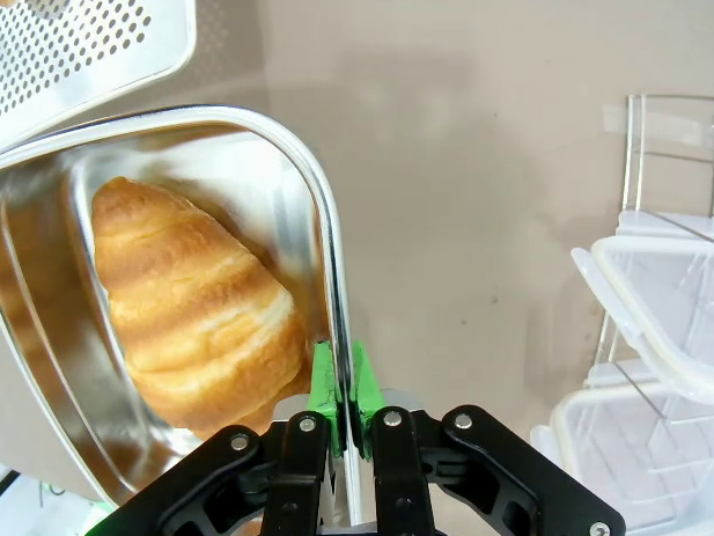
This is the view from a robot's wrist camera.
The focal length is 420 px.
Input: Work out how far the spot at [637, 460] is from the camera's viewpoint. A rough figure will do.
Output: It's 12 inches away.
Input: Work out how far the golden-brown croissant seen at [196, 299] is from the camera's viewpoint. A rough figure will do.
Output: It's 6 inches away.
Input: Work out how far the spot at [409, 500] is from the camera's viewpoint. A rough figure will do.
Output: It's 3 inches away.
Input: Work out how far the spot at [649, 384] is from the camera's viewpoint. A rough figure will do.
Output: It's 10 inches away.
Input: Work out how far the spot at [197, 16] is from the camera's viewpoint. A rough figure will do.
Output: It's 9 inches away.
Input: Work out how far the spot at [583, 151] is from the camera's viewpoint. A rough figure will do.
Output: It's 10 inches away.
